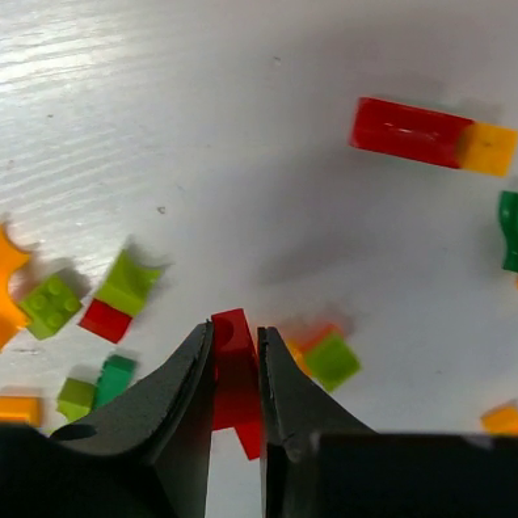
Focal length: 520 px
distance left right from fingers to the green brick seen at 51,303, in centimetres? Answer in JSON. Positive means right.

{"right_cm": -6.6}

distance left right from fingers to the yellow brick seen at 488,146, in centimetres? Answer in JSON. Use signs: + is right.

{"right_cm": 8.1}

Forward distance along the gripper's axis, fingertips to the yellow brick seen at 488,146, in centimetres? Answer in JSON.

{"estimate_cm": 6.0}

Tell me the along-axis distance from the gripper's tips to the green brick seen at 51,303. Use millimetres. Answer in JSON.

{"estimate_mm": 23}

